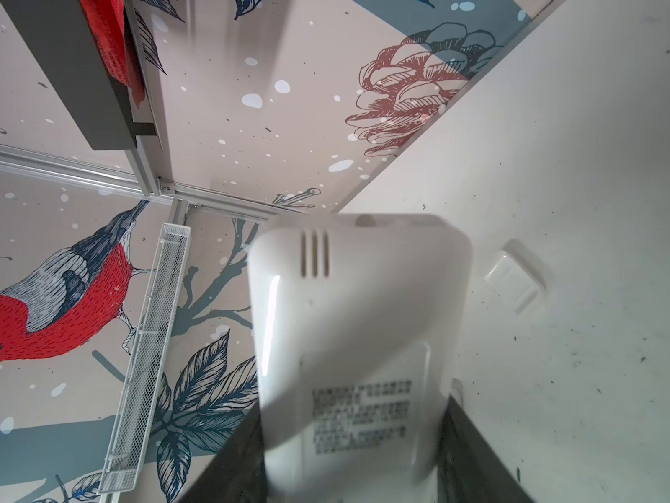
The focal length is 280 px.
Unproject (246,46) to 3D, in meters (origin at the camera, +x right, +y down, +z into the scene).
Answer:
(-0.115, -0.251, 0.375)

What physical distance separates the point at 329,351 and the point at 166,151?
0.672m

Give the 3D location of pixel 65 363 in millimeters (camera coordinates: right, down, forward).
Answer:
(-527, 205, 599)

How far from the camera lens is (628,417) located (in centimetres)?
16.5

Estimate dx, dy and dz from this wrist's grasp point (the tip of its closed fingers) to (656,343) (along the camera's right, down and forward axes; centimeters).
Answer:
(19.0, 0.3, 6.3)

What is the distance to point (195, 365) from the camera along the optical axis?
2.231 feet

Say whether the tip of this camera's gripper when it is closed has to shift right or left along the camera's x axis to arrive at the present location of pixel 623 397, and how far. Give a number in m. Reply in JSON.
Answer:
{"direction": "right", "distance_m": 0.180}

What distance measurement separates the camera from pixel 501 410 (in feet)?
0.792

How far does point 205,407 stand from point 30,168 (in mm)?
594

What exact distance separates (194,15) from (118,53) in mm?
193

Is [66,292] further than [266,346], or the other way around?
[66,292]

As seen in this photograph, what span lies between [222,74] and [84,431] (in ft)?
2.201

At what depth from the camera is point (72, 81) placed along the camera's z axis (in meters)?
0.222

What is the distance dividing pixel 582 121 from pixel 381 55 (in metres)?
0.247

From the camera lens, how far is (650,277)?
0.164 m

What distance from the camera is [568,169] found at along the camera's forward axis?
0.218m

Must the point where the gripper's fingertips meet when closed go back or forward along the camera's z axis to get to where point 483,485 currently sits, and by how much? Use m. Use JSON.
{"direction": "back", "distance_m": 0.036}

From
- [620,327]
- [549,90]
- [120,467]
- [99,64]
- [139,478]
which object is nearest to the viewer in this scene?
[620,327]

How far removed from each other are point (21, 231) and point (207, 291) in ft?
1.169

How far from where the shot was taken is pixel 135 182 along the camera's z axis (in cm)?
68.6

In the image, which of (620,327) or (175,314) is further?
(175,314)

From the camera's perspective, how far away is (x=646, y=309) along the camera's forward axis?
16.4 cm

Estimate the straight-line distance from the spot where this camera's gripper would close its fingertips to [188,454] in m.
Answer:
0.730

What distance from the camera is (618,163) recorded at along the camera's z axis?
0.187m

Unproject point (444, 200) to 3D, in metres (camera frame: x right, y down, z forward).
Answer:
(0.141, -0.061, 0.350)

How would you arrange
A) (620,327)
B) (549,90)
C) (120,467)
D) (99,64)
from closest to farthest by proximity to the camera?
(620,327) < (99,64) < (549,90) < (120,467)

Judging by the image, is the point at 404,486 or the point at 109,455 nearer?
the point at 404,486
